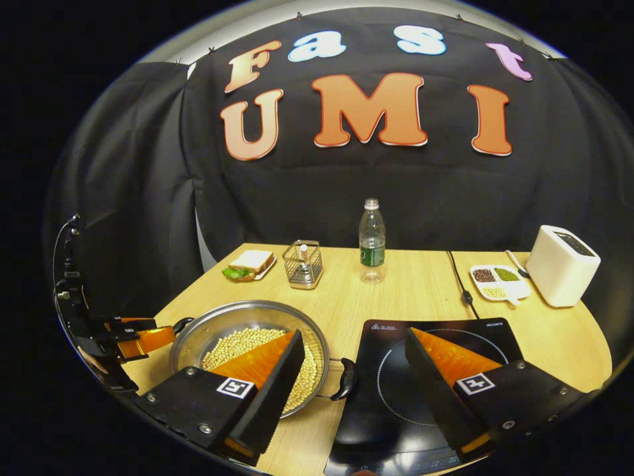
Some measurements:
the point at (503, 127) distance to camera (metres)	0.377
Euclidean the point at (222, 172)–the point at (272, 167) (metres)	0.219
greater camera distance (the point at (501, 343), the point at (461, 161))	point at (461, 161)
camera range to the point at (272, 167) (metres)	0.730
